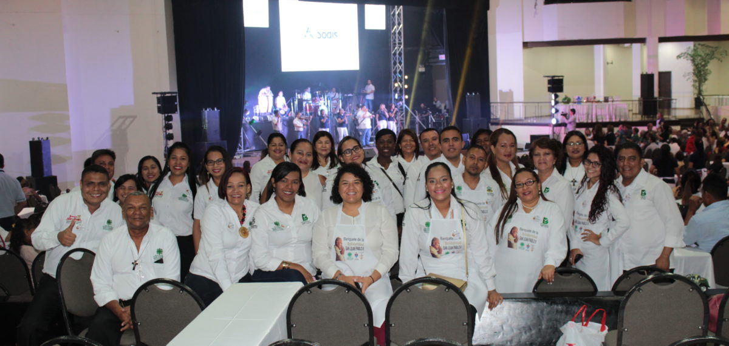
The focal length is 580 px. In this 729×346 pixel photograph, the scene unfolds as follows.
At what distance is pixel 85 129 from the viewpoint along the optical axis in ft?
39.9

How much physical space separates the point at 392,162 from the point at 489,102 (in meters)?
11.7

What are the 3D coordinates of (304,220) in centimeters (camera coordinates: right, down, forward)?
(-43, 34, 418)

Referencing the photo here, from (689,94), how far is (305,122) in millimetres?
16692

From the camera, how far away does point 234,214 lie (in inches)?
164

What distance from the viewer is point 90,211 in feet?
14.1

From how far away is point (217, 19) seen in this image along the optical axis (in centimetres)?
1319

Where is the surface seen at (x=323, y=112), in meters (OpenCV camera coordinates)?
(-1.11, -1.64, 15.70)

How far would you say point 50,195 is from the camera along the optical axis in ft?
34.7

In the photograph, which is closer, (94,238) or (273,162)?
(94,238)

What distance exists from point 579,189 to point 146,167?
12.4 ft

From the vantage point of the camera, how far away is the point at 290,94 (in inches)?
614

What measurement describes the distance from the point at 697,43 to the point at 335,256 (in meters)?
23.9

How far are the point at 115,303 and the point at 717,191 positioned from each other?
16.8 feet

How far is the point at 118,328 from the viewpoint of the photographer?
3.62 meters

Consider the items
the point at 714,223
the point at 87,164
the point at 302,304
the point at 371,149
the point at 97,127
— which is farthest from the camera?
the point at 371,149

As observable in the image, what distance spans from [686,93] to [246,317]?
81.7 feet

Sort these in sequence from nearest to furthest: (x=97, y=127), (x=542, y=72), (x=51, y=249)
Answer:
(x=51, y=249)
(x=97, y=127)
(x=542, y=72)

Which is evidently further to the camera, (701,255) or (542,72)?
(542,72)

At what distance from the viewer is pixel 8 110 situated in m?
11.5

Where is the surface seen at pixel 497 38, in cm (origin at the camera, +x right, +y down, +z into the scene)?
(420, -424, 1825)

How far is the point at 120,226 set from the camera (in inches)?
156

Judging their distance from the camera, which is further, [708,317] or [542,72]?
[542,72]
